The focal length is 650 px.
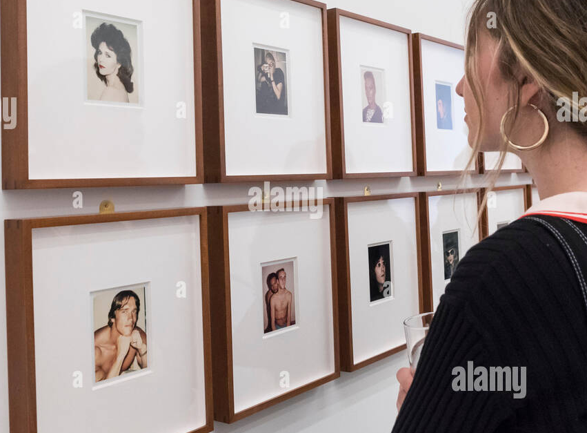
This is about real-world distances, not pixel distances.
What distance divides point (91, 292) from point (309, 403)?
48cm

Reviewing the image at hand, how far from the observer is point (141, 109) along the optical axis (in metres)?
0.80

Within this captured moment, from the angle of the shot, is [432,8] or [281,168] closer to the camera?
[281,168]

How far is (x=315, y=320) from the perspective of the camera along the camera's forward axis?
1.08 meters

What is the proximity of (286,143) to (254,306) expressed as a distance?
0.26m

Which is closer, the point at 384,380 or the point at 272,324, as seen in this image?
the point at 272,324

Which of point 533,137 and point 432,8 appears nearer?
point 533,137

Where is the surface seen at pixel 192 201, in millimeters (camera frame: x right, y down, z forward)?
(-138, -21, 893)

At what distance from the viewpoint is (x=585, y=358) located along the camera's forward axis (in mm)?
569

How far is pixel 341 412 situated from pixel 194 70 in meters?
0.65

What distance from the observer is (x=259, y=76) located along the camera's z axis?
38.3 inches

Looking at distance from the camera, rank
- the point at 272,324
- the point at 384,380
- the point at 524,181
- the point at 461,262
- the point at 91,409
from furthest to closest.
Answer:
1. the point at 524,181
2. the point at 384,380
3. the point at 272,324
4. the point at 91,409
5. the point at 461,262

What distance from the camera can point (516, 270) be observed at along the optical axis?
574mm

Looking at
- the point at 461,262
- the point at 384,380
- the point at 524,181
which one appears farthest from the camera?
the point at 524,181

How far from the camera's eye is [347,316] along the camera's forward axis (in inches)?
45.1

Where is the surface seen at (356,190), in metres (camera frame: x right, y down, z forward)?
(0.12, -0.05, 1.20)

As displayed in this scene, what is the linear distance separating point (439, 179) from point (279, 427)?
0.71m

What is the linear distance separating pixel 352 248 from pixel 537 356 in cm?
61

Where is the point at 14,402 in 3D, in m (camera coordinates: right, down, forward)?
(-0.29, 0.20, 0.68)

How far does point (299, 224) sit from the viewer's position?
1.05 m

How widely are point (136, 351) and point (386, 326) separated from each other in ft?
1.93

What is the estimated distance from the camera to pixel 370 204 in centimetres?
122

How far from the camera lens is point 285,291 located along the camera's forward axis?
1020 mm
